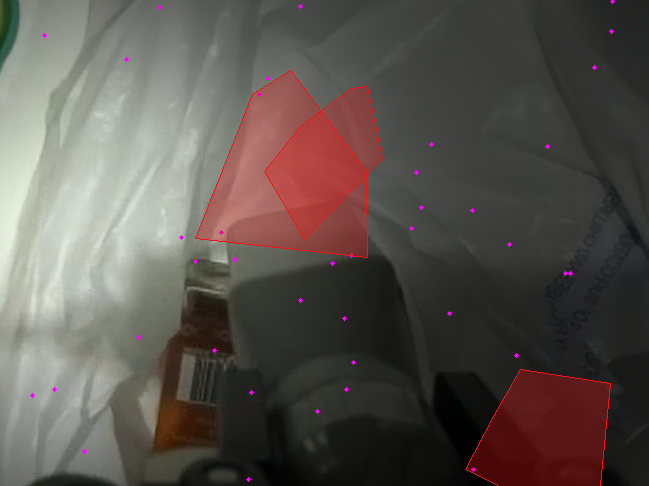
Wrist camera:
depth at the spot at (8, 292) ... 11.6 inches
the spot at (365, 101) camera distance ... 12.2 inches
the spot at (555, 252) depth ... 12.5 inches
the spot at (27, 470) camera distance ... 11.0 inches
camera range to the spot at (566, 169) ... 12.2 inches
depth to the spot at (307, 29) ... 12.2 inches
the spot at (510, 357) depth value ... 12.6 inches
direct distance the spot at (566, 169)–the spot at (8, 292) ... 7.1 inches
